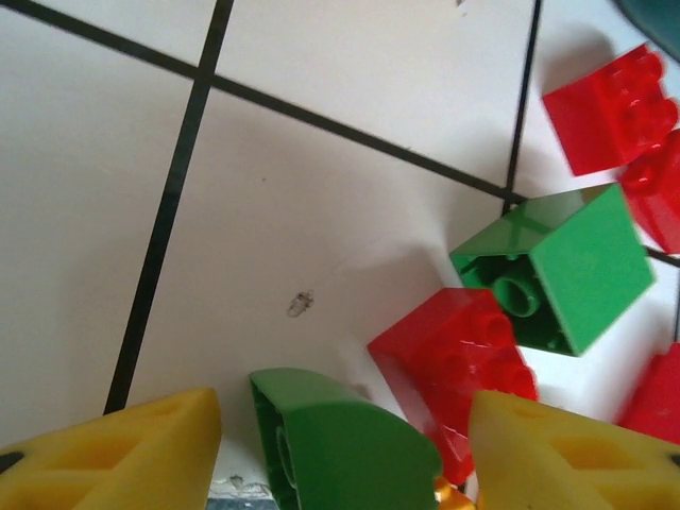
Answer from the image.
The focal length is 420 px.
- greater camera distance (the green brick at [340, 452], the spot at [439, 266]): spot at [439, 266]
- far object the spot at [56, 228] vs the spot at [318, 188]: spot at [318, 188]
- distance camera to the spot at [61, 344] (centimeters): 8.9
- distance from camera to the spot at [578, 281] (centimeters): 10.6
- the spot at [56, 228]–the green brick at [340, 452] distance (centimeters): 7.5
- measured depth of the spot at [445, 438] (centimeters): 10.5
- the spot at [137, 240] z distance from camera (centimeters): 9.5
